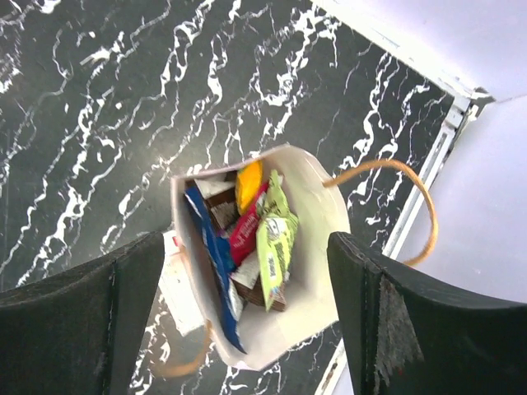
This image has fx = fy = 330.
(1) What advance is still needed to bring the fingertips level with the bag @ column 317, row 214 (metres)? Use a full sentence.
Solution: In the gripper's forward direction, the gap from the tips to the bag @ column 317, row 214 measures 0.09 m.
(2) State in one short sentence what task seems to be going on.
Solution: The gripper seems to be packing items into a bag or taking them out.
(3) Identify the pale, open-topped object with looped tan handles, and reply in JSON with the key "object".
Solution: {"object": "bag"}
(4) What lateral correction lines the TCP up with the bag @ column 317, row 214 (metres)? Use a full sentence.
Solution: Seen from the wrist camera, the bag @ column 317, row 214 is offset from the fingertips by 0.06 m right.
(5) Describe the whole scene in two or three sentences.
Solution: An open white bag with tan handles sits on a dark surface with a white speckled pattern, holding several colourful items that look like packets or wrappers in green, red, yellow, blue and brown. A pale, flat item lies beside the bag, and a white surface fills the upper right. Two dark gripper fingers reach in from the bottom corners.
